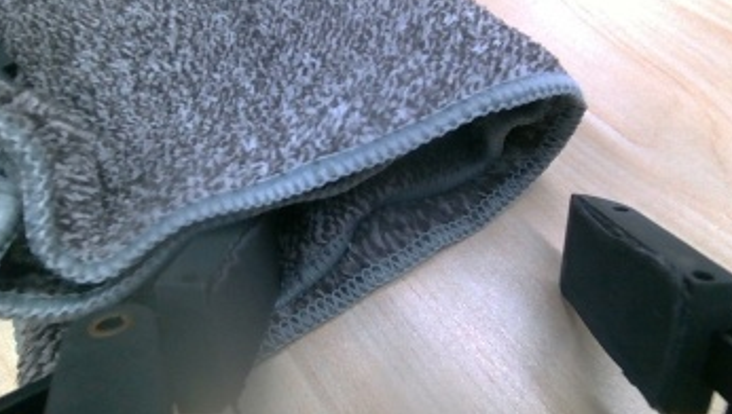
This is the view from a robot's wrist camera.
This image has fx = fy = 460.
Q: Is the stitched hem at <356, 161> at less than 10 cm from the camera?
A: Yes
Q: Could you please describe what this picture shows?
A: A folded, speckled grey cloth with a stitched blue-grey edge lies on a pale wood-grained surface, with dark gripper jaws at the bottom left and right.
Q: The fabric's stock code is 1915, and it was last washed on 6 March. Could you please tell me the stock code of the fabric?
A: The fabric's stock code is 1915.
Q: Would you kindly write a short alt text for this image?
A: Close-up of a fuzzy grey fabric between the dark jaws of a gripper.
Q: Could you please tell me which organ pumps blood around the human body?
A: The heart
